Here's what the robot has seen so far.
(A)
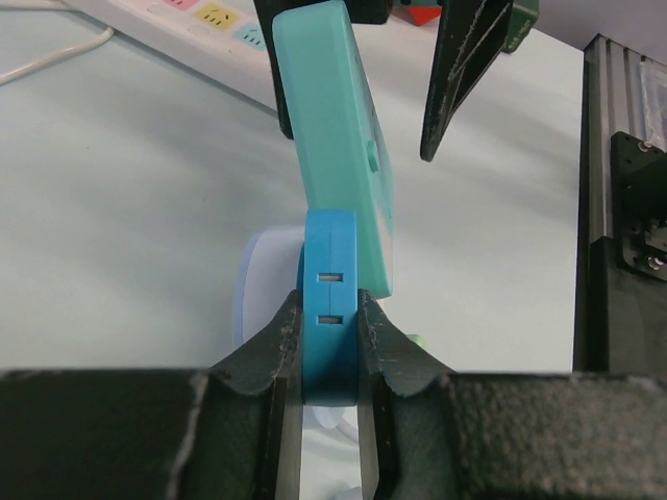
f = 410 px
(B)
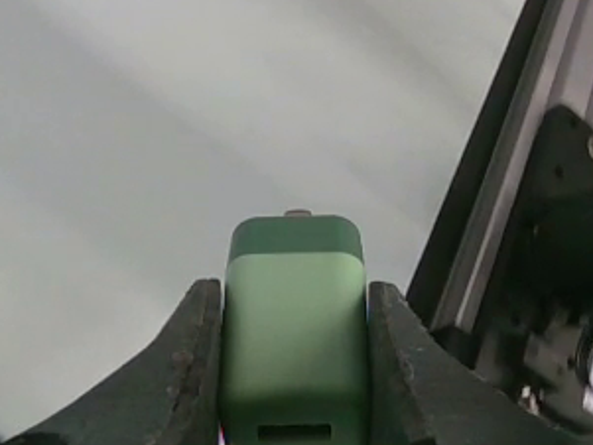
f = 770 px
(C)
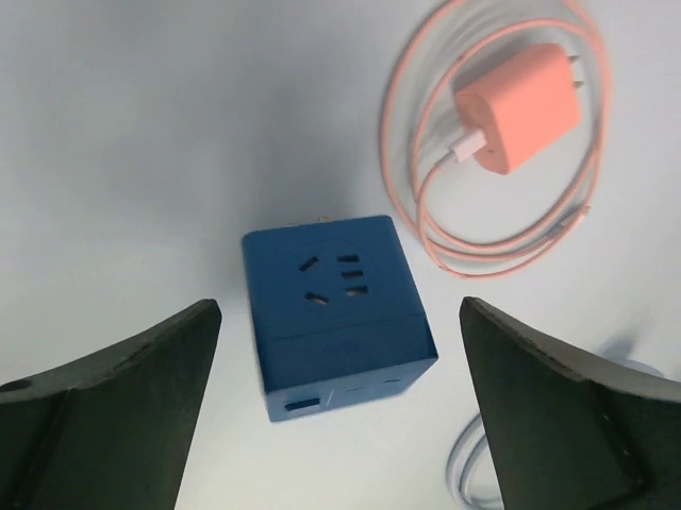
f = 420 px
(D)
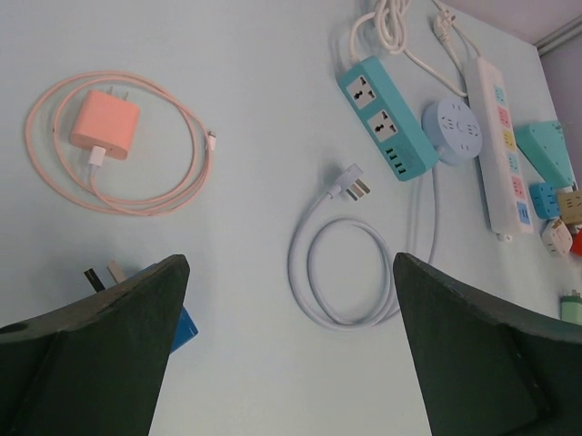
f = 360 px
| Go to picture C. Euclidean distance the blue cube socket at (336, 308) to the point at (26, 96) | 0.127m |
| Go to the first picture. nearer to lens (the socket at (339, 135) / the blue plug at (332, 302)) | the blue plug |
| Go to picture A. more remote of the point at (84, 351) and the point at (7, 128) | the point at (7, 128) |
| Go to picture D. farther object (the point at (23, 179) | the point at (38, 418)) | the point at (23, 179) |
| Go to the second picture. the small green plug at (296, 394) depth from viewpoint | 0.122m |
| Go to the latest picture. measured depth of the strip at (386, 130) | 0.444m |
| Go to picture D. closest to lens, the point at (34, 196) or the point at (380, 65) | the point at (34, 196) |
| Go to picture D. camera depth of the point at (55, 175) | 0.277m |
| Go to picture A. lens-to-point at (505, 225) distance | 0.398m |
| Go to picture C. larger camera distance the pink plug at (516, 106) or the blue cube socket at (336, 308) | the pink plug |
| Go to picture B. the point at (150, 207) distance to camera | 0.312m |
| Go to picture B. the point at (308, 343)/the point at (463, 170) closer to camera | the point at (308, 343) |
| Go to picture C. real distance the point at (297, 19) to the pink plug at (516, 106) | 0.097m |
